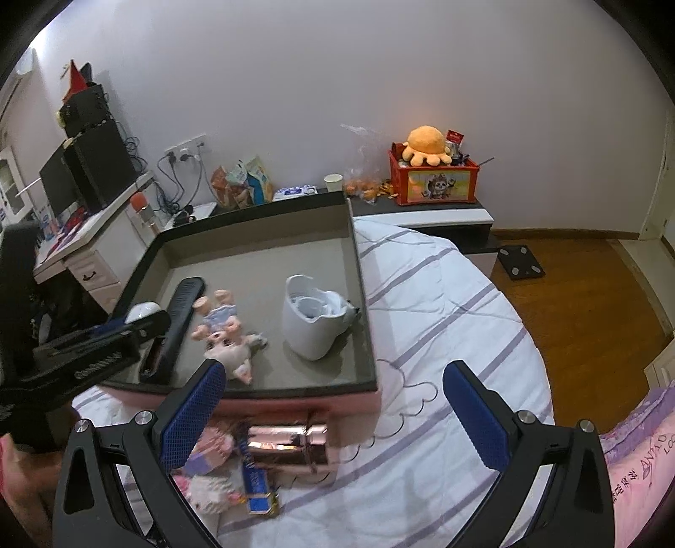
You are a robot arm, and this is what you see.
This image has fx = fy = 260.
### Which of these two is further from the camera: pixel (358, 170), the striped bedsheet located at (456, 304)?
Pixel (358, 170), by depth.

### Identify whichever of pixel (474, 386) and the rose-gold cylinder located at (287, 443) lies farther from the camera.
The rose-gold cylinder located at (287, 443), it's more distant.

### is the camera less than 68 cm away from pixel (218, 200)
No

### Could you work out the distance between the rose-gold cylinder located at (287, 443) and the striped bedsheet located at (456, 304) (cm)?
The distance is about 19.0 cm.

